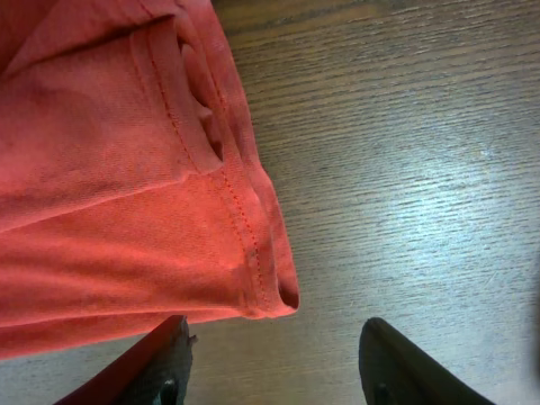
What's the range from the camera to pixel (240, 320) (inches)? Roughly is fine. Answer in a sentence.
The distance from the camera to pixel (240, 320) is 7 in.

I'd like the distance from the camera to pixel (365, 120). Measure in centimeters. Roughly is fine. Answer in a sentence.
In camera coordinates, pixel (365, 120) has a depth of 14 cm.

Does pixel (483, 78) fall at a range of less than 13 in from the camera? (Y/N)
Y

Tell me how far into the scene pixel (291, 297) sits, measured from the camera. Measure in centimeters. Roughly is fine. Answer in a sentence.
From where the picture was taken, pixel (291, 297) is about 17 cm away.

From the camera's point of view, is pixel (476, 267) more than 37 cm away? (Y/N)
N

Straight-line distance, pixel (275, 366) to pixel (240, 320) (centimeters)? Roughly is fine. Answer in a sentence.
Measured in 3D, the distance from pixel (275, 366) to pixel (240, 320) is 4 cm.

